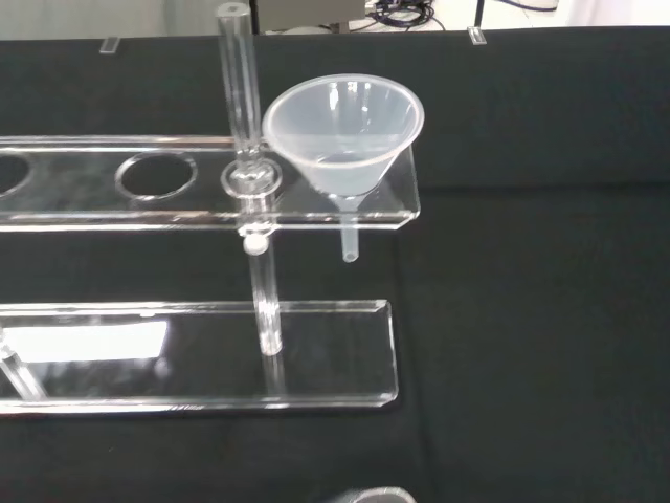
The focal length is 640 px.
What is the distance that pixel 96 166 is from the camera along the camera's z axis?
1.265ft

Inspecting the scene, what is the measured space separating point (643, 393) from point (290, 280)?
0.296 meters

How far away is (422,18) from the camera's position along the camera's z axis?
2.256 metres

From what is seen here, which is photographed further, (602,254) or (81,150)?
(602,254)

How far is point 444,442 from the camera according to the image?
461mm

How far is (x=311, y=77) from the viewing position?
801 mm

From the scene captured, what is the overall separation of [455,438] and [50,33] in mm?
1580

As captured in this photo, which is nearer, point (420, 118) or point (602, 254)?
point (420, 118)

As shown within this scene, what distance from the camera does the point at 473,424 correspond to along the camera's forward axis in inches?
18.53

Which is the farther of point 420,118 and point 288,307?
point 288,307

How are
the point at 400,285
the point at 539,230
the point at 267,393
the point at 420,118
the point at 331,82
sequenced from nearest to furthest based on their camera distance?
the point at 420,118
the point at 331,82
the point at 267,393
the point at 400,285
the point at 539,230

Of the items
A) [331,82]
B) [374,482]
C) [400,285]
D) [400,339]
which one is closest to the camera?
[331,82]

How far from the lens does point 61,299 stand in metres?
0.550

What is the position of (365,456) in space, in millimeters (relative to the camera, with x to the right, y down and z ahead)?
(20, 144, 453)

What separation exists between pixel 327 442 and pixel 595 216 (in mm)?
354

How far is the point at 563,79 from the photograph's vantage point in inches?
31.60

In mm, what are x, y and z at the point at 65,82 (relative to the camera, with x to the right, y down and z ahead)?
(-330, -206, 781)

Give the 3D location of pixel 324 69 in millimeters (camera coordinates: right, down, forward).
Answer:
(-18, -232, 812)

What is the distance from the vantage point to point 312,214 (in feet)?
1.177

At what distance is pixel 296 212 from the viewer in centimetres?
36.0

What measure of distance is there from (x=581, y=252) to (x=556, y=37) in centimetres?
41.2

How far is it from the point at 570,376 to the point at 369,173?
270 millimetres

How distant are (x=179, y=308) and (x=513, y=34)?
0.611 meters
